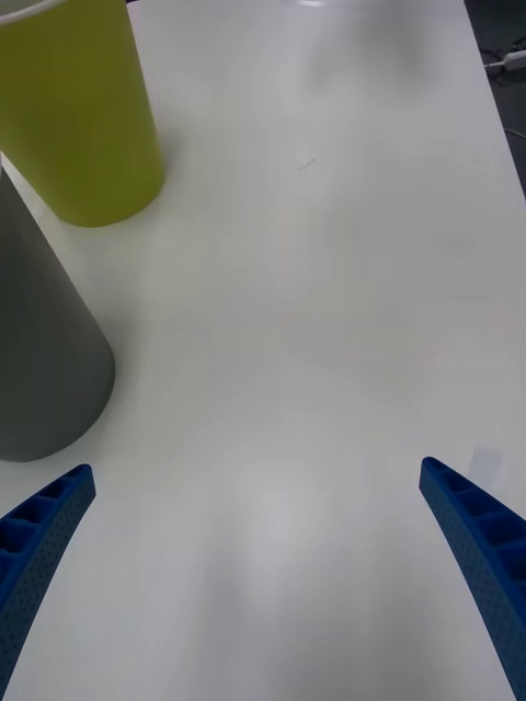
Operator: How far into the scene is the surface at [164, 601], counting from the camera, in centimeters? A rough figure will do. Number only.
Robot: 33
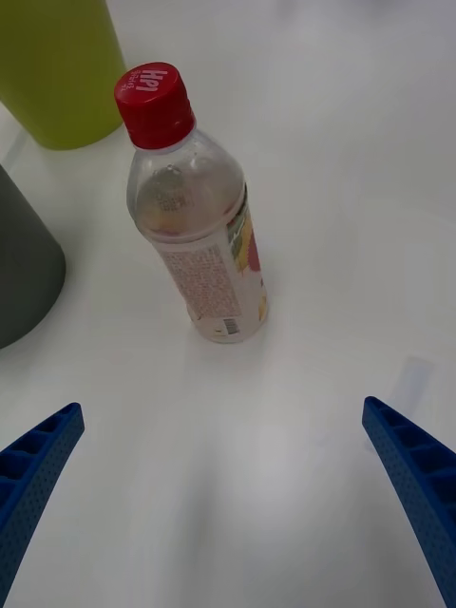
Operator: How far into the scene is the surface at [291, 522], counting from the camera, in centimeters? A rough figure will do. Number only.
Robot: 25
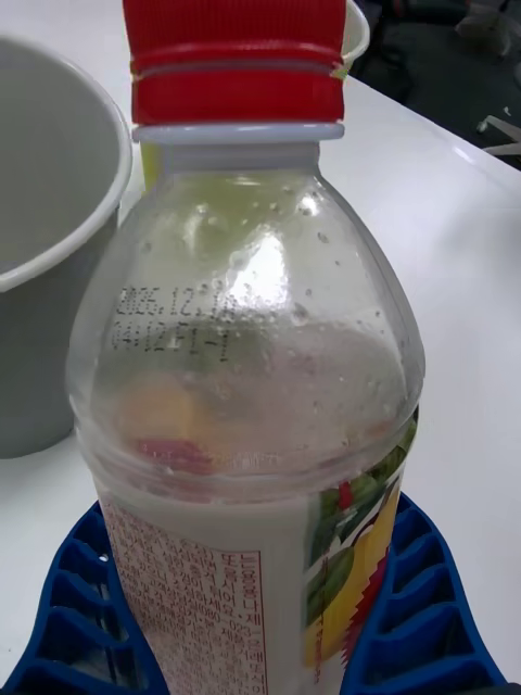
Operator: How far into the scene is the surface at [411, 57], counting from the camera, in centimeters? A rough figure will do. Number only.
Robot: 256
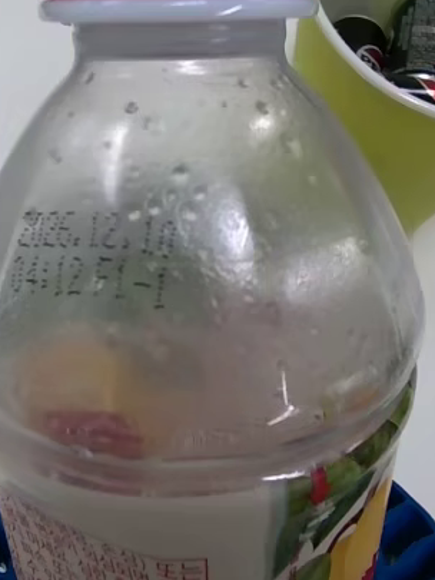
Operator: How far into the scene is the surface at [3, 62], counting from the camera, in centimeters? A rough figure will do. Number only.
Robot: 54
